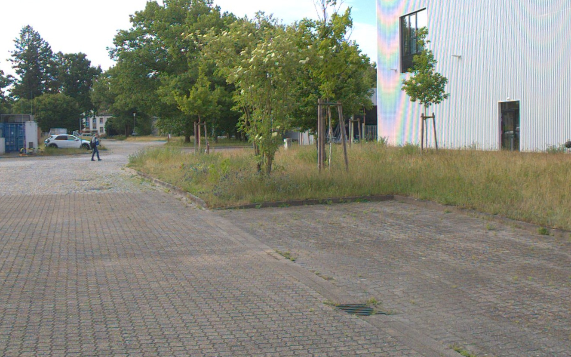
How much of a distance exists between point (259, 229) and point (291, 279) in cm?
382

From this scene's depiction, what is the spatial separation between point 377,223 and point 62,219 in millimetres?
6076

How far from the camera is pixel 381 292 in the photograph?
7.54 meters

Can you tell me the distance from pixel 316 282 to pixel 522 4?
3586cm

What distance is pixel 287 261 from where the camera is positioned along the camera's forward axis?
30.5 feet

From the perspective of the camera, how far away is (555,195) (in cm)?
1373

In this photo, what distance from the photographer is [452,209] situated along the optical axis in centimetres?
1323

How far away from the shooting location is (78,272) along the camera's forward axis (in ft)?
28.2

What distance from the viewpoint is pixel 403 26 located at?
5417 cm

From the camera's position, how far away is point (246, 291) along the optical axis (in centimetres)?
745

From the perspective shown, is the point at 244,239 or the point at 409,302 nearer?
the point at 409,302

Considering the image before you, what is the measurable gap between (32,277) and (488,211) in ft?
26.1

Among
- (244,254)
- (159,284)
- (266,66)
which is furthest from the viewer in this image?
(266,66)

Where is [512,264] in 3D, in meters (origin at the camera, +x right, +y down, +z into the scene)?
(2.77, 0.99, 8.73)

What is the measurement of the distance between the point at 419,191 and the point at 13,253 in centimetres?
886

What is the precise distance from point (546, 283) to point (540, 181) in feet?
30.7

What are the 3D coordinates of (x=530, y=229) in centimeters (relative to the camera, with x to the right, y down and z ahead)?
(383, 75, 1117)

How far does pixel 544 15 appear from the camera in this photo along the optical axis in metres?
38.0

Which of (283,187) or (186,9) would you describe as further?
(186,9)

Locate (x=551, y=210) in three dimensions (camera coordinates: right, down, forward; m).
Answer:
(4.51, 0.51, 12.13)

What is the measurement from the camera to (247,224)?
496 inches

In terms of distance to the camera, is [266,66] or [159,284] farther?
[266,66]

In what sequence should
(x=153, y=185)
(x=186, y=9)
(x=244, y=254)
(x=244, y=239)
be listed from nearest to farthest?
(x=244, y=254) < (x=244, y=239) < (x=153, y=185) < (x=186, y=9)
